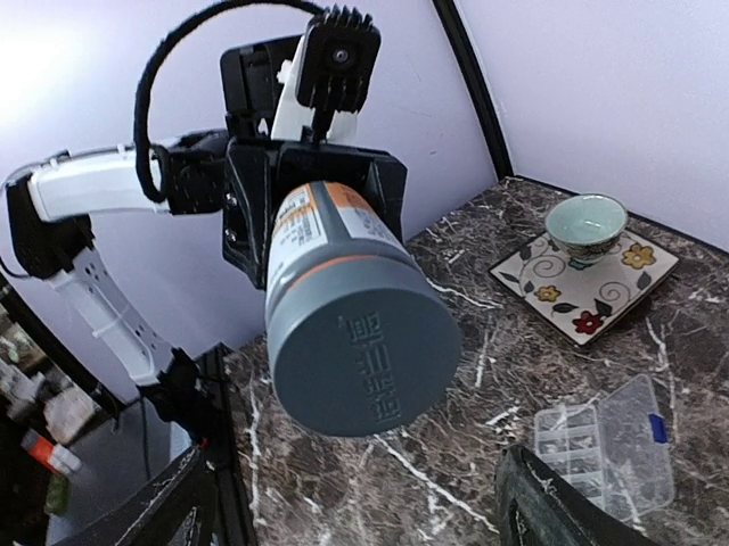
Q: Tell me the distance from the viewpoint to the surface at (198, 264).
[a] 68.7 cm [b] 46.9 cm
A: a
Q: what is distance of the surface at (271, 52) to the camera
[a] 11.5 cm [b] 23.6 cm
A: b
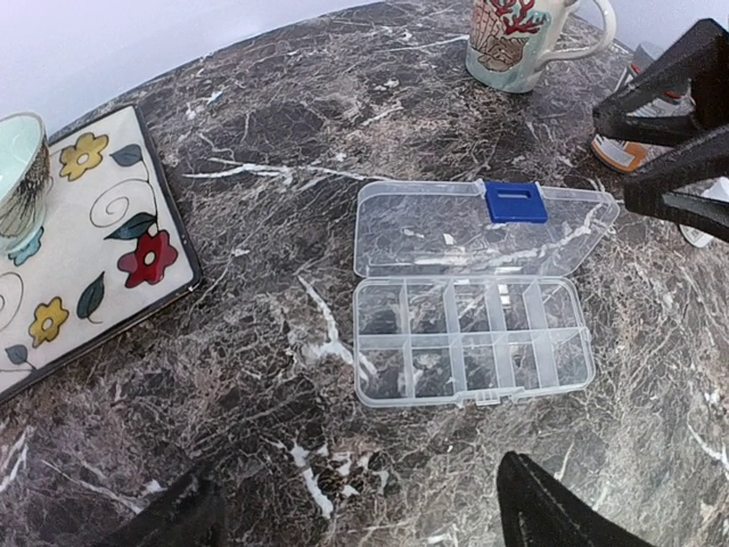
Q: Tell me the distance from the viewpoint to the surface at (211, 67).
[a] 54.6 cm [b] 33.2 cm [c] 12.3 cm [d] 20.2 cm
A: b
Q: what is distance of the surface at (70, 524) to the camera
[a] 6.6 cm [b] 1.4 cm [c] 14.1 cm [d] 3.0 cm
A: c
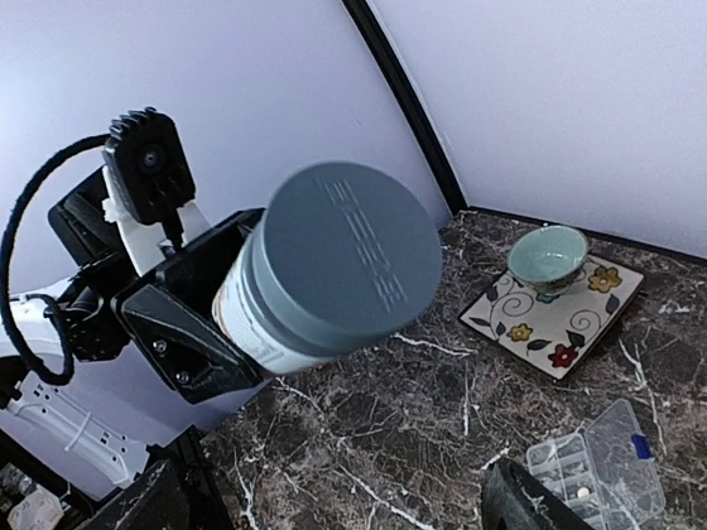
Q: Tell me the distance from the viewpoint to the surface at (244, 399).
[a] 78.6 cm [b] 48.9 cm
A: a
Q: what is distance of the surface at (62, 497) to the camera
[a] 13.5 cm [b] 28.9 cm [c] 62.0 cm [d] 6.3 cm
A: c
